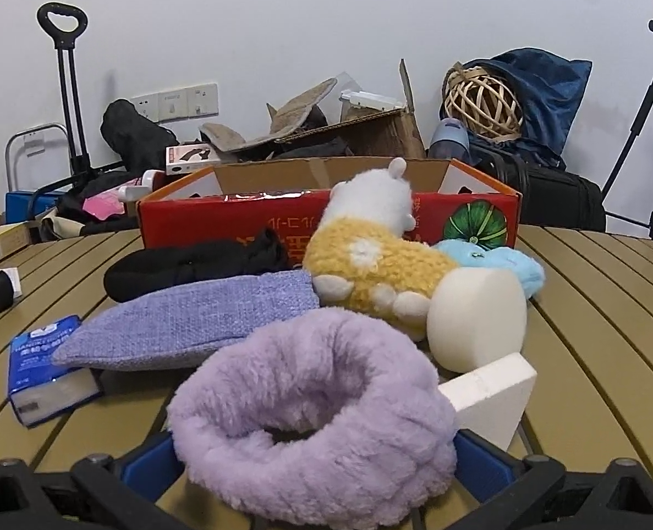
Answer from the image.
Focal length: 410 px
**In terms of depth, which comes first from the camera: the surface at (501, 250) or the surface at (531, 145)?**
the surface at (501, 250)

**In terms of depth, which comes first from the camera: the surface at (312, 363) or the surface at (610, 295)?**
the surface at (312, 363)

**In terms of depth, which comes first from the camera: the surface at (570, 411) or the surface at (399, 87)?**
the surface at (570, 411)

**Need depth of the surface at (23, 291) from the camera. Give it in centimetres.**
36.4 cm

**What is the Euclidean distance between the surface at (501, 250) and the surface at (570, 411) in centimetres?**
13.7 cm

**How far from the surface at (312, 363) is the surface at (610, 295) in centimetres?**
30.9 cm

